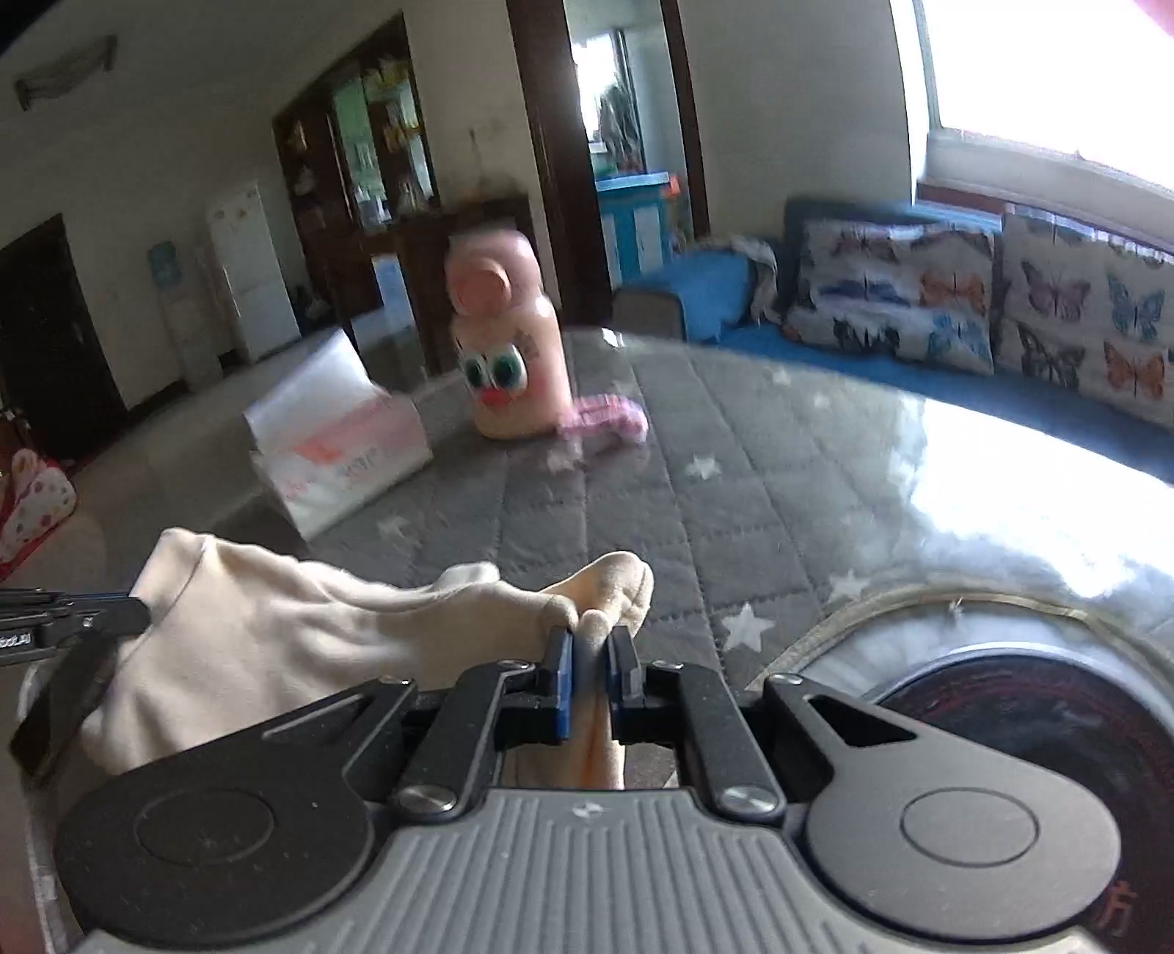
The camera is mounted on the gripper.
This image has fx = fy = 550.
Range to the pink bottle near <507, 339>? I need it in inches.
around 14.6 in
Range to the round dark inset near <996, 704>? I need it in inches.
around 7.0 in
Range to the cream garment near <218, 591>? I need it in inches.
around 9.2 in
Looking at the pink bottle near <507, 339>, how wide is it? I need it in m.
around 0.077 m
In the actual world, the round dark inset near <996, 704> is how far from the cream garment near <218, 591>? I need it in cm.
around 37.9 cm
